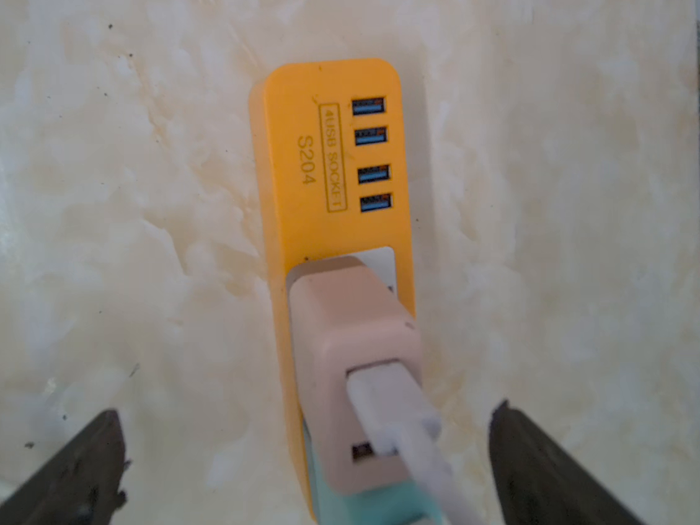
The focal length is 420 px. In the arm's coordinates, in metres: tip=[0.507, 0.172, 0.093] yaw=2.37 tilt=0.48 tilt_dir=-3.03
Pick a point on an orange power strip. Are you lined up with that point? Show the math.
Orange power strip: at (325, 155)
Spot straight below the gripper: (250, 318)
Offset right in the image ≈ 0.020 m
Offset up in the image ≈ 0.061 m
Image right, in the arm's axes = (cos(yaw), sin(yaw)) = (cos(2.37), sin(2.37)) = (-0.717, 0.697)
Image up, in the arm's axes = (-sin(yaw), cos(yaw)) = (-0.697, -0.717)
Move = offset right × image right + offset up × image up = 0.020 × (-0.717, 0.697) + 0.061 × (-0.697, -0.717) = (-0.057, -0.030) m
Goal = tip + move = (0.507, 0.172) + (-0.057, -0.030) = (0.450, 0.142) m
Length of the move = √((-0.057)² + (-0.030)²) = 0.064 m
Lined up (within 0.02 m)? 0.064 ≥ 0.02, so no
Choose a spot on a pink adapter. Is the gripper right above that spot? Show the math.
Pink adapter: at (356, 335)
Spot straight below the gripper: (250, 318)
Offset right in the image ≈ 0.012 m
Offset up in the image ≈ 0.021 m (measured parallel to the ground, though from here the point appears below the landing spot)
Image right, in the arm's axes = (cos(yaw), sin(yaw)) = (cos(2.37), sin(2.37)) = (-0.717, 0.697)
Image up, in the arm's axes = (-sin(yaw), cos(yaw)) = (-0.697, -0.717)
Move = offset right × image right + offset up × image up = 0.012 × (-0.717, 0.697) + 0.021 × (-0.697, -0.717) = (-0.023, -0.007) m
Goal = tip + move = (0.507, 0.172) + (-0.023, -0.007) = (0.484, 0.165) m
Length of the move = √((-0.023)² + (-0.007)²) = 0.024 m
Lined up (within 0.02 m)? 0.024 ≥ 0.02, so no
